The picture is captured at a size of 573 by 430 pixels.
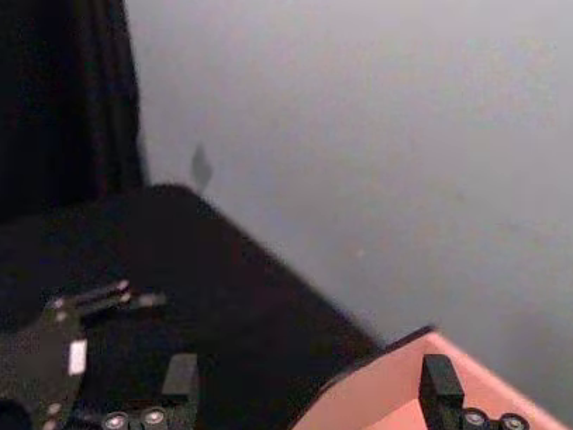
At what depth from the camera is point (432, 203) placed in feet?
1.442

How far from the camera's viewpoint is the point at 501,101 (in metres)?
0.360

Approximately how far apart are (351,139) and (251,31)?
0.588 feet

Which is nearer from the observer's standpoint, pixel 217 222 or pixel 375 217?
pixel 375 217

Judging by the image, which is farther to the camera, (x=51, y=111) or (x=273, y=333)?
(x=51, y=111)

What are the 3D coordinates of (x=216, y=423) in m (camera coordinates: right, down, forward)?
(-0.058, 0.173, 0.463)

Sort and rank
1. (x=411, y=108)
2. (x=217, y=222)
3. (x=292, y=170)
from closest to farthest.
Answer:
(x=411, y=108) → (x=292, y=170) → (x=217, y=222)

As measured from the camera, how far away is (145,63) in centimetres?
85.8

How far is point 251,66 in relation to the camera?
0.603 m

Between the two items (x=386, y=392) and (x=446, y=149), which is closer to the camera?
(x=386, y=392)

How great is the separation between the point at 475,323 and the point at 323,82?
248 millimetres

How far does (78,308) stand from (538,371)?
32.4 cm

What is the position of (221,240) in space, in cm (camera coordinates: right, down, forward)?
(-8.3, 3.3, 71.1)

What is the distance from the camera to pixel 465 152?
39.7 cm

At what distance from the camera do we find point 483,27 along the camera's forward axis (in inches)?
13.91

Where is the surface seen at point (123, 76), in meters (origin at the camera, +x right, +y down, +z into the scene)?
(-0.266, -0.226, 0.893)

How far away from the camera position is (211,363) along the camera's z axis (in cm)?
52.2

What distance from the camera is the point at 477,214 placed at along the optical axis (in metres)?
0.405

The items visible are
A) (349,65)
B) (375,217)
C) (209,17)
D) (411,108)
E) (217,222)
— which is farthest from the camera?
(217,222)

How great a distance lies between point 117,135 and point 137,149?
0.057 m

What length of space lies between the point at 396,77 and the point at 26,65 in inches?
24.47

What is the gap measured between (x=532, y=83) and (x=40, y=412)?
0.349m

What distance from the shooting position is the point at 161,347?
0.540 m
